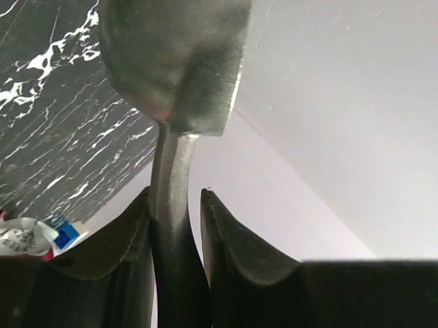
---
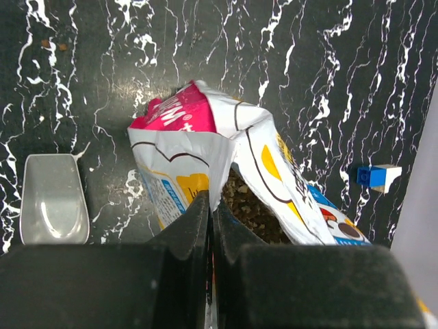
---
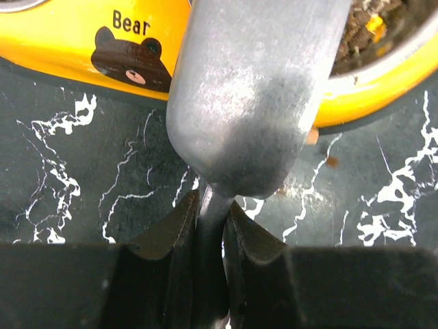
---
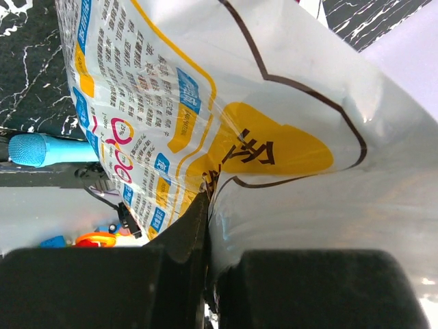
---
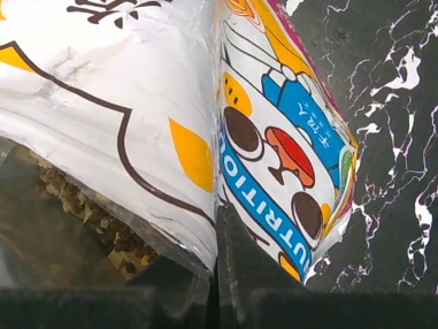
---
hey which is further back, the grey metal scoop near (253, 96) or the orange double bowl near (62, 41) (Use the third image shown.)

the orange double bowl

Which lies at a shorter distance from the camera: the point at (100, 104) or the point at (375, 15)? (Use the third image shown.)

the point at (375, 15)

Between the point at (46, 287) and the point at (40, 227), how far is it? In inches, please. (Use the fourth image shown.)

approx. 30.7 in

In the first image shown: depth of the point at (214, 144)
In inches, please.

approx. 35.6 in

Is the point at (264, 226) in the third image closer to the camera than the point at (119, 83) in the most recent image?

no

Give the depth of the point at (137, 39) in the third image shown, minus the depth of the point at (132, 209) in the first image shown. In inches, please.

1.1 in

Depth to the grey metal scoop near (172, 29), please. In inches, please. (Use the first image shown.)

approx. 3.4 in

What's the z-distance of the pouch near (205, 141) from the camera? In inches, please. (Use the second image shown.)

approx. 6.2 in

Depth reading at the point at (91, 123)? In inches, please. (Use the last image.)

approx. 4.4 in

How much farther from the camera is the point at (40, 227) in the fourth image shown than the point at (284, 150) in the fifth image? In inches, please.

19.5 in

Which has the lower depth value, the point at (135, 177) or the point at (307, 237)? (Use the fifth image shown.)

the point at (135, 177)

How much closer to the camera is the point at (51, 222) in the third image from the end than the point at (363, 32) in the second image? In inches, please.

8.5 in

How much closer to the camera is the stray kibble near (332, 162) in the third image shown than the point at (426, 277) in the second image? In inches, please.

14.1 in

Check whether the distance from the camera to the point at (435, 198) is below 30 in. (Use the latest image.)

yes

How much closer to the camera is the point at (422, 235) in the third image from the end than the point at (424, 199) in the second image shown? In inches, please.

13.8 in

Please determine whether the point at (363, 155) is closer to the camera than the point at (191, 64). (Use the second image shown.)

no

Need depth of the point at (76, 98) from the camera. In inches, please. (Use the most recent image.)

approx. 4.5 in

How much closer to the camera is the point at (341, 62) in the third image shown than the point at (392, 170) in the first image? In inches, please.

16.3 in

